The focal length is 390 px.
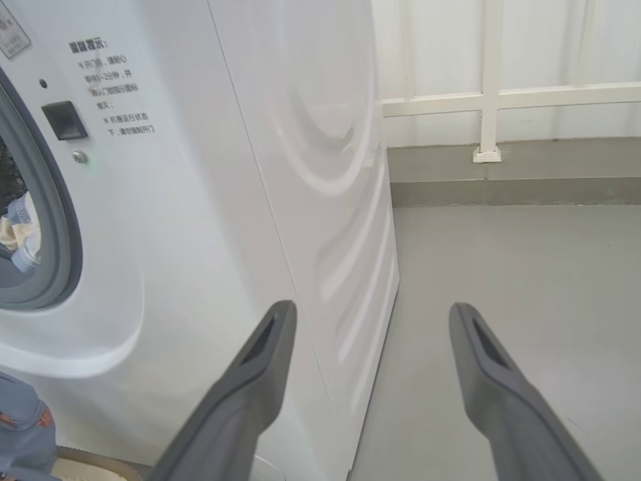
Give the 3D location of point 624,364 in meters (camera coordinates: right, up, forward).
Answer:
(0.410, -0.168, 0.472)

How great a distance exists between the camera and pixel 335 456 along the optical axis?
396 mm

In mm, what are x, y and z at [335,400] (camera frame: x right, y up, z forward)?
(16, -165, 391)

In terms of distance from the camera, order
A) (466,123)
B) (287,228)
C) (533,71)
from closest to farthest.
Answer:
(287,228)
(533,71)
(466,123)

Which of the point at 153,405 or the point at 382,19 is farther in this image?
the point at 382,19

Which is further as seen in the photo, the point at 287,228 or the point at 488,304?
the point at 488,304

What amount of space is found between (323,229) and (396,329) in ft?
1.104

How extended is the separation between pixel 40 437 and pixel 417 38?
35.26 inches

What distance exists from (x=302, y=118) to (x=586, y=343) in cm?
51.0

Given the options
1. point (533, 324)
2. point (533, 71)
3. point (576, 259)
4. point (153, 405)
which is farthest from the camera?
point (533, 71)

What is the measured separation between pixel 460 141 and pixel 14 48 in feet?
2.982

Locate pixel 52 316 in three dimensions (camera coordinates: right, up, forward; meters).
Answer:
(-0.253, -0.073, 0.386)

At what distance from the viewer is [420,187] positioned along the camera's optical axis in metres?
0.876

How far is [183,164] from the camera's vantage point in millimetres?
202

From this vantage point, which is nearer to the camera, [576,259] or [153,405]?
[153,405]

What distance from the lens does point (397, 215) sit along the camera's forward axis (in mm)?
902

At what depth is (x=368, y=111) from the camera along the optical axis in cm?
47.7

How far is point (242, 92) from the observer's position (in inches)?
8.99

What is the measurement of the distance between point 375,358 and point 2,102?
47.5 cm

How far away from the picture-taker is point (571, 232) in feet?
2.347

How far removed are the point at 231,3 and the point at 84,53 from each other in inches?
3.10

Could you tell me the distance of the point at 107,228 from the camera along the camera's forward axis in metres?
0.282

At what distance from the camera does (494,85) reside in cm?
80.2
